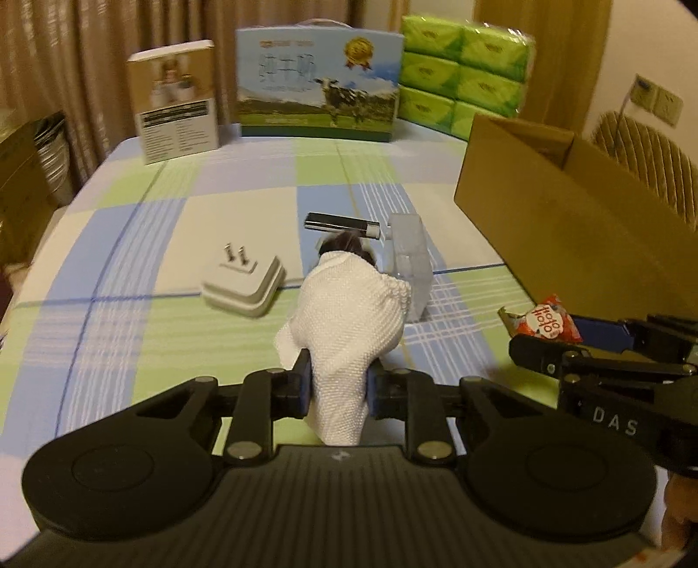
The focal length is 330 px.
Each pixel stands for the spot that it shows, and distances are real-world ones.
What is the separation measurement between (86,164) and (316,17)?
1.214 m

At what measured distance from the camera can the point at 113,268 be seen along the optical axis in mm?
286

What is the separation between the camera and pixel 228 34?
39.02 inches

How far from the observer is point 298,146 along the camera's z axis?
1.659 ft

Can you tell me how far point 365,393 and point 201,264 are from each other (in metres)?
0.236

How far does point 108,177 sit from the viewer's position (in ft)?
1.375

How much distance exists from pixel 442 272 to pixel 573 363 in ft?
0.683

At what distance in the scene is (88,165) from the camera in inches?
43.52

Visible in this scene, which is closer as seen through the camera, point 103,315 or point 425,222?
point 103,315

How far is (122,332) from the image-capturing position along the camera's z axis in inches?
9.27

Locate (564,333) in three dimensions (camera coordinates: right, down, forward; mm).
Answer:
(137, 34, 162)

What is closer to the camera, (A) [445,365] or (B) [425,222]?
(A) [445,365]

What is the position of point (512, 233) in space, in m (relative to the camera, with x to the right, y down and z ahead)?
(0.184, -0.047, 0.311)

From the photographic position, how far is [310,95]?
480 mm

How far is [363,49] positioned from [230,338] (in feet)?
1.518

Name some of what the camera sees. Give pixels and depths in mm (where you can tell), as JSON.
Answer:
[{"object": "black USB stick", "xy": [340, 224]}, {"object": "white plug adapter", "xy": [244, 284], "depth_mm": 254}, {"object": "white knitted cloth", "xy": [349, 315], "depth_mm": 136}]

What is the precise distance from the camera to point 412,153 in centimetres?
52.4

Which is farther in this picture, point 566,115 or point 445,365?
point 566,115
